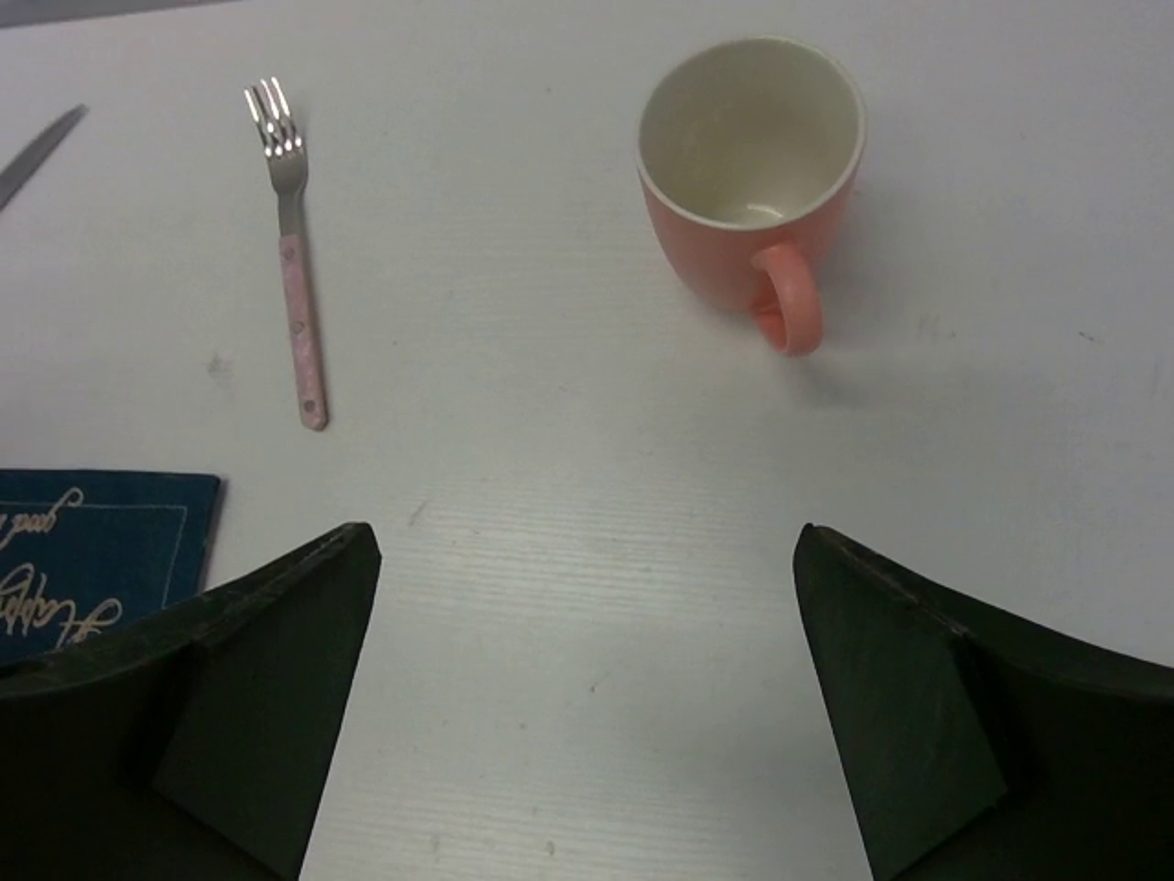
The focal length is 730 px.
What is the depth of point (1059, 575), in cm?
29.2
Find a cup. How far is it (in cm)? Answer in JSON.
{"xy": [751, 155], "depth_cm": 29.9}
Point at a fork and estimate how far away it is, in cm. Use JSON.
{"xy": [290, 241], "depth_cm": 40.9}
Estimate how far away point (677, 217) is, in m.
0.26
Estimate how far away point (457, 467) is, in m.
0.36
